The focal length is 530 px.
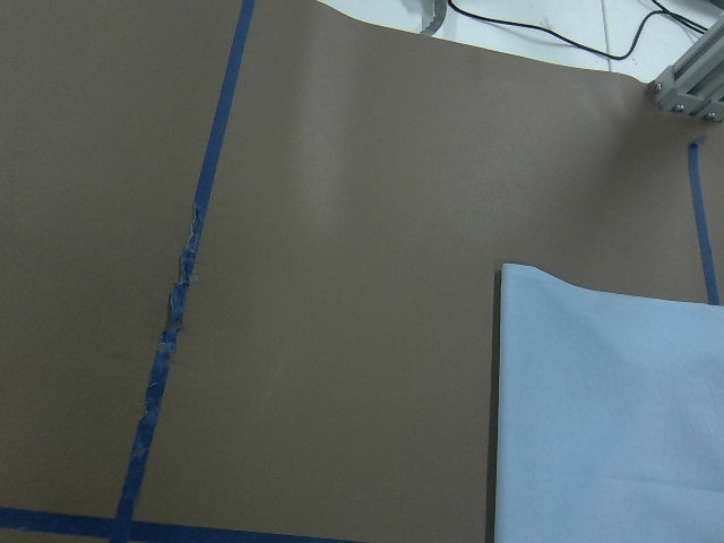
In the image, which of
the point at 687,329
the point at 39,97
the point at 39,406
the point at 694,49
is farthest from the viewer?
the point at 694,49

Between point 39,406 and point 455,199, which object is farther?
point 455,199

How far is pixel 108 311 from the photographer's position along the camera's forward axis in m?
0.327

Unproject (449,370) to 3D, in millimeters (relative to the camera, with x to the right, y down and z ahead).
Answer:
(58, 64, 352)

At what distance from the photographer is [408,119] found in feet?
1.375

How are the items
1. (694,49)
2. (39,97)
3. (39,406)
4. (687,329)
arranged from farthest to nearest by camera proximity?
(694,49), (687,329), (39,97), (39,406)

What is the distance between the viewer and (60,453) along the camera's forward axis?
29.5 centimetres

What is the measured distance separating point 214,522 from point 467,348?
0.622 ft

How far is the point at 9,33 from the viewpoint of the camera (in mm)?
383

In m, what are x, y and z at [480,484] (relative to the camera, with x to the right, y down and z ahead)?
(0.073, 0.131, 0.328)

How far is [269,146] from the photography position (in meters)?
0.388

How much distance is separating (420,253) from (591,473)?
18.4 centimetres

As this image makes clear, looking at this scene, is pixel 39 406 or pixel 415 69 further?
pixel 415 69

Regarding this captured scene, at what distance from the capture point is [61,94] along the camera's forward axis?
1.226 feet

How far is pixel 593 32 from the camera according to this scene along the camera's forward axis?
0.648 meters

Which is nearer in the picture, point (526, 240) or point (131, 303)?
point (131, 303)

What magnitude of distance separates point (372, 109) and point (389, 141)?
0.104ft

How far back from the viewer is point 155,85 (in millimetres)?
390

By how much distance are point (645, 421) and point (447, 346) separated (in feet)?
0.484

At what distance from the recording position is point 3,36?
1.252 feet

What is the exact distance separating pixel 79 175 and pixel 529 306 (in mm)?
325

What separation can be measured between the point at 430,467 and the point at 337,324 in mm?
107

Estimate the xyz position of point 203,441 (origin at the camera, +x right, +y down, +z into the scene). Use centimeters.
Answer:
(-9.4, 9.8, 31.0)
